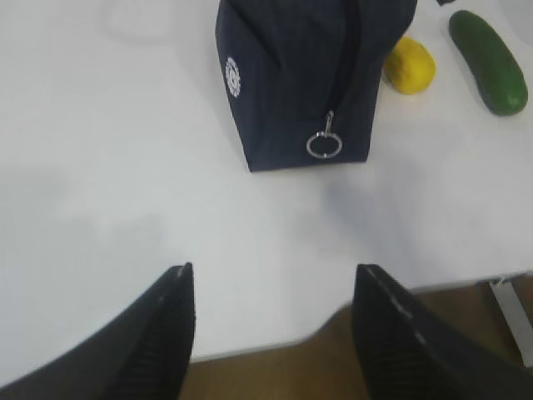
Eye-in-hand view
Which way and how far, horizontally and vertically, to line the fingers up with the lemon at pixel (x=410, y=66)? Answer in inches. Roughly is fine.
6 to the right; 2 up
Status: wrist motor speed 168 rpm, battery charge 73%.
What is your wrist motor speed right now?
My wrist motor speed is 168 rpm.
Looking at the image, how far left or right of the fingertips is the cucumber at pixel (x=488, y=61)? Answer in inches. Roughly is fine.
9 to the right
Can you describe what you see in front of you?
A dark zippered fabric bag lies on a white table near a lemon and a cucumber, with two dark gripper fingers at the bottom of the view.
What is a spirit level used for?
A spirit level is used to check whether a surface is perfectly horizontal or vertical.
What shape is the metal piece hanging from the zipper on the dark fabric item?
A round ring
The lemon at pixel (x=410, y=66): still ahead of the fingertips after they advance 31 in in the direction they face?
No.
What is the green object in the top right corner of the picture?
A cucumber
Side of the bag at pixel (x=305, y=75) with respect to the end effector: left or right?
right
